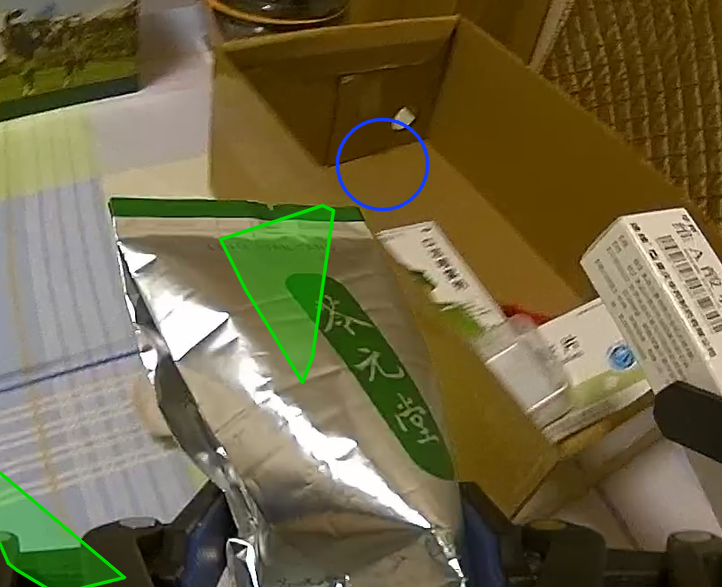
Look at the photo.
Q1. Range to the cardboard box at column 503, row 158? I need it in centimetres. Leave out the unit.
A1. 52.5

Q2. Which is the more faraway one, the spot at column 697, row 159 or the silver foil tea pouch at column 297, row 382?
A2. spot at column 697, row 159

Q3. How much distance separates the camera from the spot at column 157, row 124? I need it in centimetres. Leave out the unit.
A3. 55.2

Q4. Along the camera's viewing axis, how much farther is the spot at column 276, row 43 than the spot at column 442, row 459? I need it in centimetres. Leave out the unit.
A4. 29.9

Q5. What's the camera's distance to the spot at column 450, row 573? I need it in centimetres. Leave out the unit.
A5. 11.7

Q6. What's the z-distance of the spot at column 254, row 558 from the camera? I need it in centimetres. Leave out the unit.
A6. 12.1

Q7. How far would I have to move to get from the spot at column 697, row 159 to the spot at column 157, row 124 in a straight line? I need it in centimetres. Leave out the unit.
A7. 65.2

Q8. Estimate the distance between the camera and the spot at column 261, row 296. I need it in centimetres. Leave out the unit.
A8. 14.5

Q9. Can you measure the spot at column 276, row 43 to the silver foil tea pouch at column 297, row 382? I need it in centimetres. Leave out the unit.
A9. 35.5

